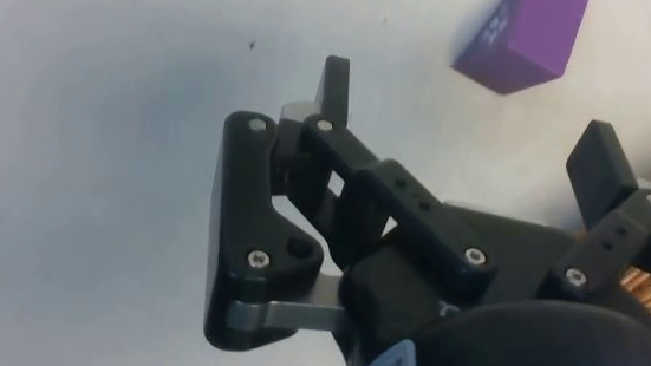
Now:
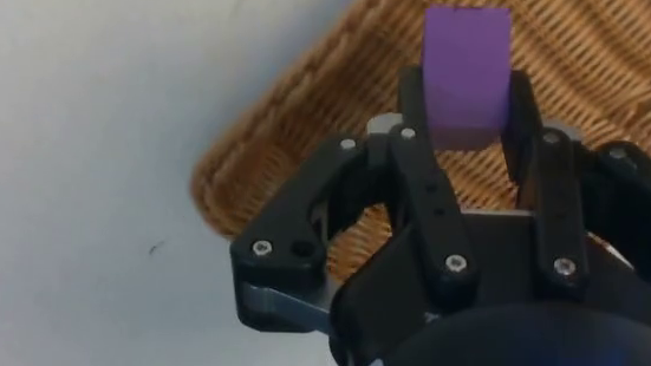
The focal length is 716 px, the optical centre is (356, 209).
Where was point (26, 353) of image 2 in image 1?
out of view
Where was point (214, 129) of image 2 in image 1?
hidden
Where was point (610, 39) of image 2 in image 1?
out of view
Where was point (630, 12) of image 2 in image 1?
out of view
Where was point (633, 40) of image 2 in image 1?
out of view
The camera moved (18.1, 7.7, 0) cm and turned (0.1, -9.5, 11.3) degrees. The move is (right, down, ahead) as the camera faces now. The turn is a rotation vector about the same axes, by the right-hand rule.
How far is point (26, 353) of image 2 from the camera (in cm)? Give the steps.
Same point in image 1: out of view, so can't triangulate
Depth: about 51.9 cm
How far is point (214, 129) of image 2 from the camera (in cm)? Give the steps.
Same point in image 1: hidden, so can't triangulate
Depth: about 39.7 cm
